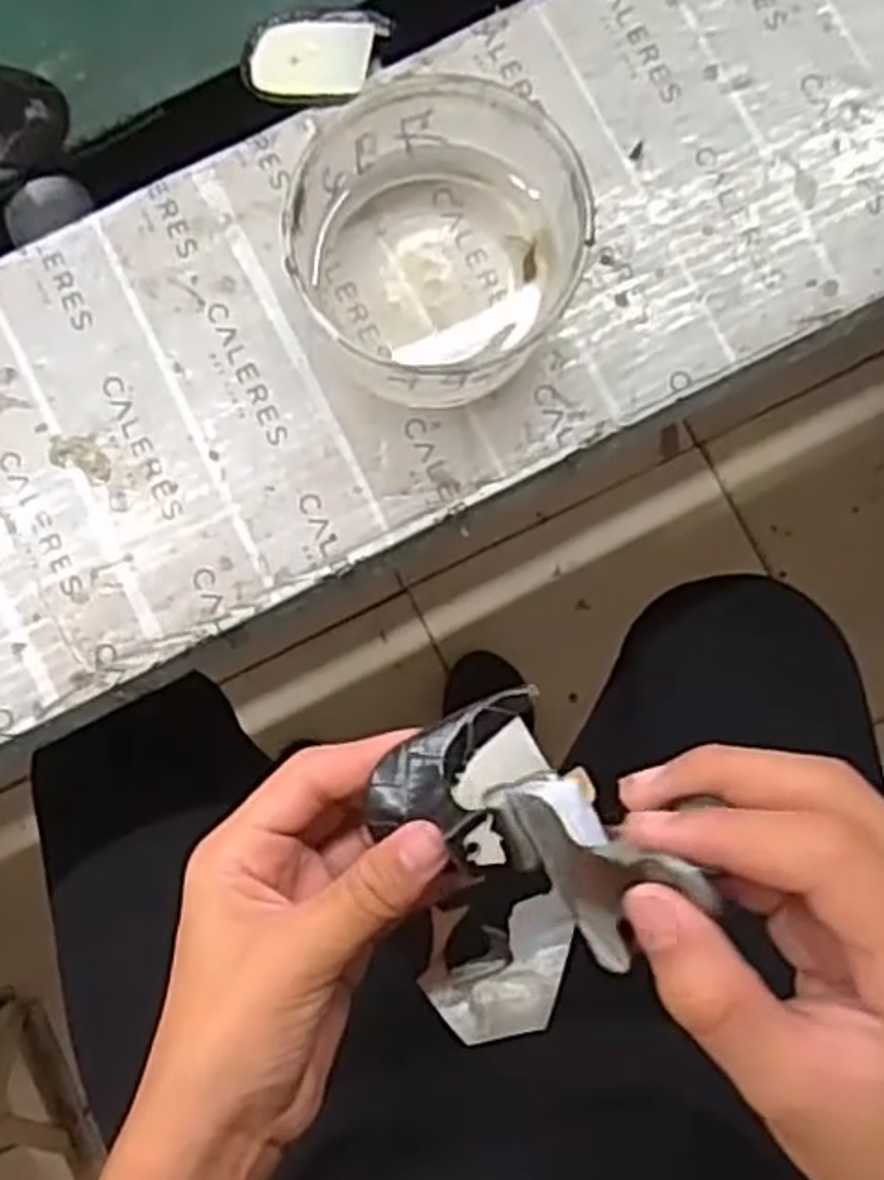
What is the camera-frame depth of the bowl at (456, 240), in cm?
44.3
